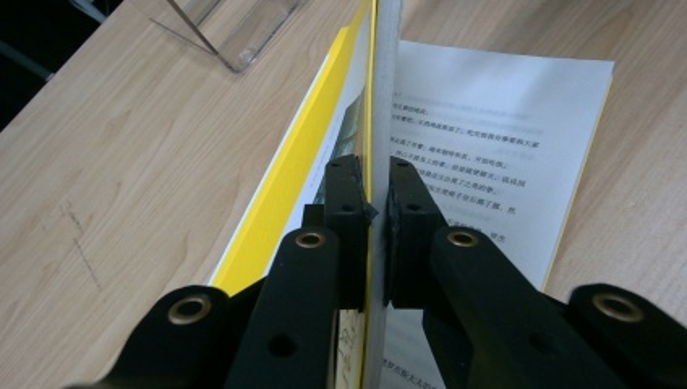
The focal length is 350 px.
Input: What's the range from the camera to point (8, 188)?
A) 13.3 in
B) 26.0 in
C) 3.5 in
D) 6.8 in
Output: A
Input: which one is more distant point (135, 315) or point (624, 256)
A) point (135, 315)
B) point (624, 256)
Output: A
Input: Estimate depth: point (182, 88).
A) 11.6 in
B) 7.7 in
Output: A
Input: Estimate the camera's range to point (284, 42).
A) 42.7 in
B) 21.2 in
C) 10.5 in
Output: C
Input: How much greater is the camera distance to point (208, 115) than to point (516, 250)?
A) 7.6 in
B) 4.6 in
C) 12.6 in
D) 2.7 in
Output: B
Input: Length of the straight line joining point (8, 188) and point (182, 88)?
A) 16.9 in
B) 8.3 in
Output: B
